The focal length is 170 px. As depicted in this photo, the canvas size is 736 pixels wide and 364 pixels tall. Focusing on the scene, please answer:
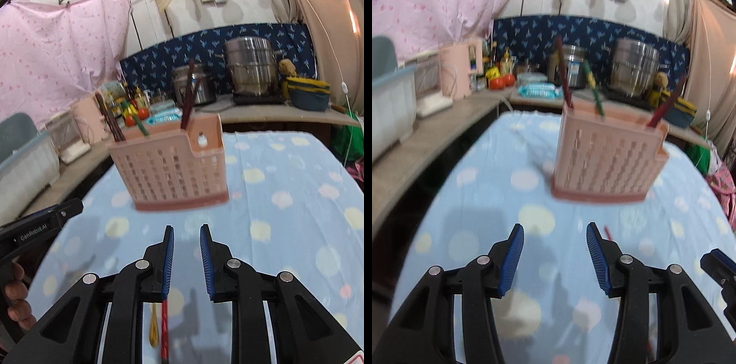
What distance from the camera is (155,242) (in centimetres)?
26.8

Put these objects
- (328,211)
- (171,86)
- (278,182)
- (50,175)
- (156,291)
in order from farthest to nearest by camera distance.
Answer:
(171,86), (50,175), (278,182), (328,211), (156,291)

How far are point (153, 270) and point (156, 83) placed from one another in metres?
1.407

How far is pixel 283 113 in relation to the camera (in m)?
0.605

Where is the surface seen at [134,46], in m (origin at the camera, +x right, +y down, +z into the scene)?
(-0.404, -1.137, 1.082)

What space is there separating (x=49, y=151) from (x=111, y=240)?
1.376 ft

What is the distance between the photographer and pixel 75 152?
0.642m

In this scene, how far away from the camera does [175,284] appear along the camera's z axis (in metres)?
0.202

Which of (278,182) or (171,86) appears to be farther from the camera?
(171,86)

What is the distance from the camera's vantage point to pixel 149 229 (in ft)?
0.961

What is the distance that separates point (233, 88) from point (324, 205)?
0.823 m

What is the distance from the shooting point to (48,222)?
0.114 metres

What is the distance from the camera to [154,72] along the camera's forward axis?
3.734 feet

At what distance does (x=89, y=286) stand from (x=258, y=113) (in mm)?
756

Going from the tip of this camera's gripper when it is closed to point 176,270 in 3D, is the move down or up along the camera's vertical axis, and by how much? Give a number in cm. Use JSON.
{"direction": "down", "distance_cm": 8.1}

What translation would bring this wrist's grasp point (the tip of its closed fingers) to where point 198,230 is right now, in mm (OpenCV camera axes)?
(22, 36, 140)

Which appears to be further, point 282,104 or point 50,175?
point 282,104

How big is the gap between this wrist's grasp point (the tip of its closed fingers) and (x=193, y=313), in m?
0.119

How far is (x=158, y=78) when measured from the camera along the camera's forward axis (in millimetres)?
1170

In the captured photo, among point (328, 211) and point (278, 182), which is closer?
point (328, 211)

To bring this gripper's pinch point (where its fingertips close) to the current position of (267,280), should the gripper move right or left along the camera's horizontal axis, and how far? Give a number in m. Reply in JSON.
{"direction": "right", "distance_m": 0.037}

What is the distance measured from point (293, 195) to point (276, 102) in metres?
0.674

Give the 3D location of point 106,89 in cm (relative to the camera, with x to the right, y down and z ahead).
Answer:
(-55.5, -68.7, 105.8)

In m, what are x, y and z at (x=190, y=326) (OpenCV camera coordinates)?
(0.009, 0.166, 0.149)

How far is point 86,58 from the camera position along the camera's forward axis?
0.828 meters

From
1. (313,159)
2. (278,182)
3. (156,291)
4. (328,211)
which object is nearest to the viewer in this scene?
(156,291)

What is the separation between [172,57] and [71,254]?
1.293 m
